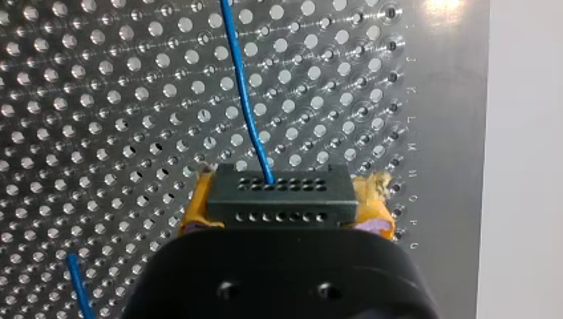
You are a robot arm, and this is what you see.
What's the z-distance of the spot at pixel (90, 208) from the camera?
31.3 cm
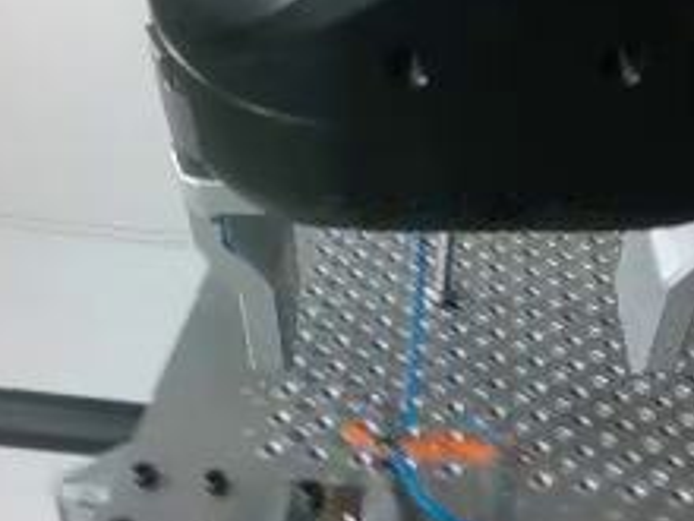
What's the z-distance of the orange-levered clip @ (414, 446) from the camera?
42.9 cm
